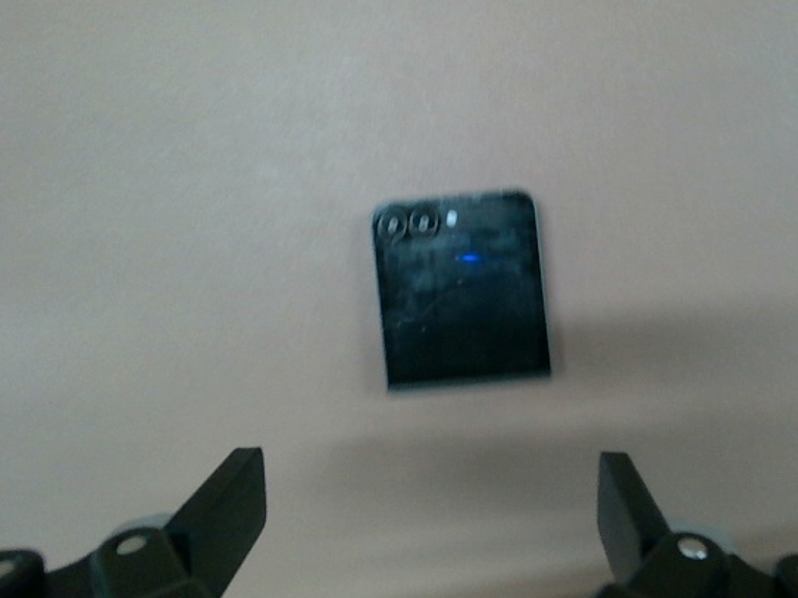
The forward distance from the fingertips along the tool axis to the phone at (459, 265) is 3.5 inches.
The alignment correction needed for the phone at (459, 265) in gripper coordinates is 0.2 inches to the right and 1.9 inches up.
